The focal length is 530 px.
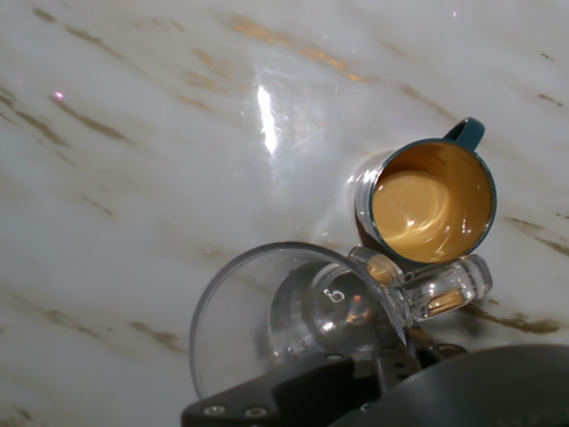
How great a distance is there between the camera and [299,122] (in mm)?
446

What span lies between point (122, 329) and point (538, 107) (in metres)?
0.39

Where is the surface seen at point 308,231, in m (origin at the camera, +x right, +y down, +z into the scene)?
(0.020, 0.015, 0.448)

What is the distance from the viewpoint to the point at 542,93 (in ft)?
1.45

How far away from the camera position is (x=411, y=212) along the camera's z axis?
0.44m

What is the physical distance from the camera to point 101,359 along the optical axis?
1.486 feet

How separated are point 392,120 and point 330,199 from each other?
84 mm

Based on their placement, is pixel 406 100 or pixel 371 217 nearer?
pixel 371 217

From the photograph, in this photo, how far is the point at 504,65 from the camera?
1.446 ft

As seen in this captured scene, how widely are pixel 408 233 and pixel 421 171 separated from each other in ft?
0.17

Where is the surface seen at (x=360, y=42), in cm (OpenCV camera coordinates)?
(6.3, -14.2, 44.3)

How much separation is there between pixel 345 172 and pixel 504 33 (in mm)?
175

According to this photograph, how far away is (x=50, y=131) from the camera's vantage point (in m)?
0.45

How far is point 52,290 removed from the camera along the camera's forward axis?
0.45 metres

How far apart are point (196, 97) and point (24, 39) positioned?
145 millimetres

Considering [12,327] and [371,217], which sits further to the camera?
[12,327]

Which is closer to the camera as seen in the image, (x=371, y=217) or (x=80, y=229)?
(x=371, y=217)

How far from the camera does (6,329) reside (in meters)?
0.45

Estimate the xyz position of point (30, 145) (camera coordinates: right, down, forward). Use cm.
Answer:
(-20.7, -5.6, 45.0)

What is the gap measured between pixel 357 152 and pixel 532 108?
0.15 metres

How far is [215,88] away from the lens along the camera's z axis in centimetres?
44.6
